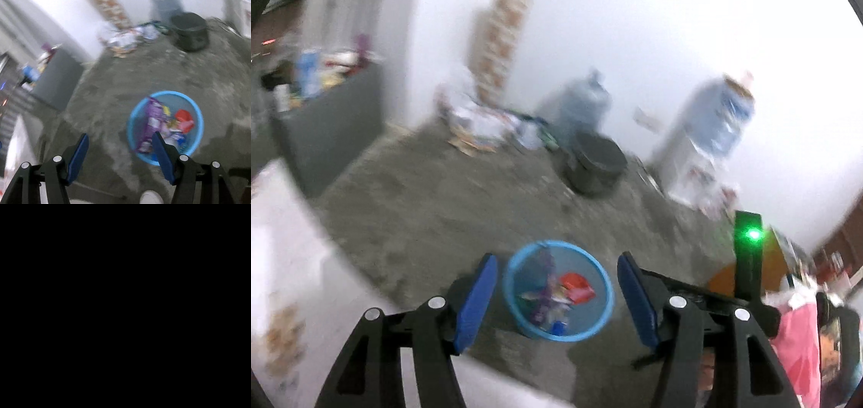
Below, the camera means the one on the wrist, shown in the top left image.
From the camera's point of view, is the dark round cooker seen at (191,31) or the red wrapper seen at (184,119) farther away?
the dark round cooker
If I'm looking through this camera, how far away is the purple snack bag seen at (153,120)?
35.9 cm
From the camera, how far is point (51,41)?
111.3 cm
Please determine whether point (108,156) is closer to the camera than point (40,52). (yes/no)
yes
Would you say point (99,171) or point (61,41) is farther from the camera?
point (61,41)
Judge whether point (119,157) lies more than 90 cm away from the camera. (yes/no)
no
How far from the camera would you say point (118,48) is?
104.7 cm
